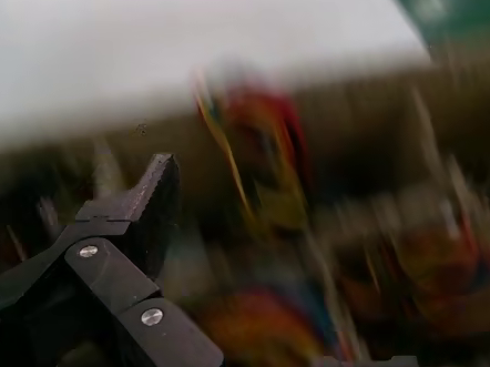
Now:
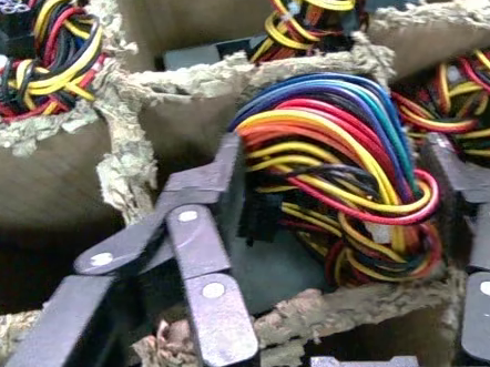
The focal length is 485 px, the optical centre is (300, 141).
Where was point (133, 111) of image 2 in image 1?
hidden
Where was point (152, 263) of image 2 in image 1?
on the gripper
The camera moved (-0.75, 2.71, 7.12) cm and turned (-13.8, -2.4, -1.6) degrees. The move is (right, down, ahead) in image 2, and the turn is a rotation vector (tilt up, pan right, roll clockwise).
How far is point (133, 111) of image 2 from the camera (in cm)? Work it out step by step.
In image 1: hidden, so can't triangulate
Depth by eye ~ 15.1 cm
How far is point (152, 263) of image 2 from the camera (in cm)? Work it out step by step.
In image 1: it moves with the camera, so can't triangulate
Depth by eye ~ 10.0 cm
